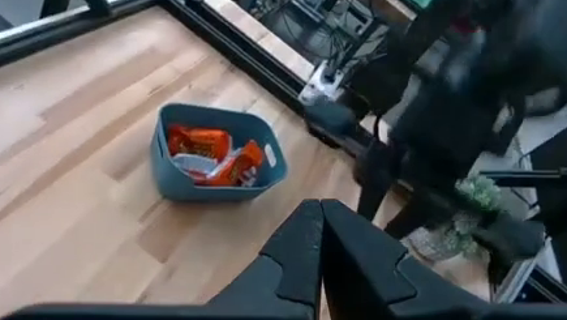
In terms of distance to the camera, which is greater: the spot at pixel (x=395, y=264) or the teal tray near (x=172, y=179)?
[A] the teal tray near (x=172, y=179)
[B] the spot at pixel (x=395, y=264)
[A]
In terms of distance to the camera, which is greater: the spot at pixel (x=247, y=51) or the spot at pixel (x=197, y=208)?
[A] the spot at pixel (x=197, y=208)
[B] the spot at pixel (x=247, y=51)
[B]
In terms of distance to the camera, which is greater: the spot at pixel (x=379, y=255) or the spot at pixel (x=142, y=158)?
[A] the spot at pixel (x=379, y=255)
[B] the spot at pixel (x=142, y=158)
[B]
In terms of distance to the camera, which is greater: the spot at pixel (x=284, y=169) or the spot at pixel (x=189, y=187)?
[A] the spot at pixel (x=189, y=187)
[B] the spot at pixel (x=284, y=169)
[B]
